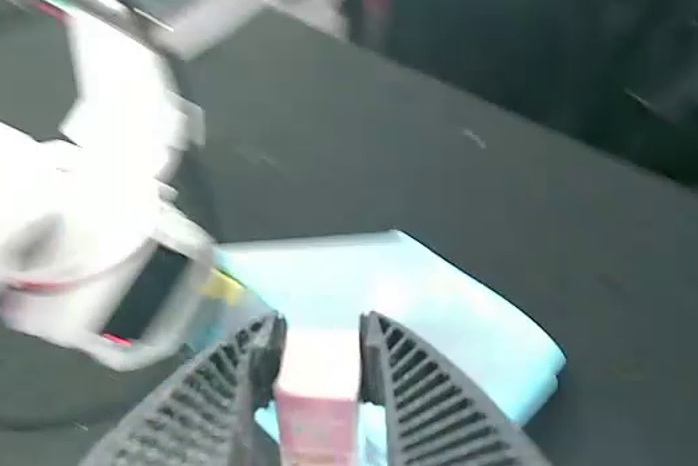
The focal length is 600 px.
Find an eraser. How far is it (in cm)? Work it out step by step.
Position in the image: (318, 433)
Endpoints: (279, 438), (359, 438)
Size in the image = 359 - 279 = 80 px
Physical size ≈ 1.7 cm
Depth = focal length × physical size / size in the image = 600 × 1.7 / 80 = 12.8 cm
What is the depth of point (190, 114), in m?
0.508
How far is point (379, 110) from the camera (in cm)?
51.6
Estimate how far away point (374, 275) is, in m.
0.391
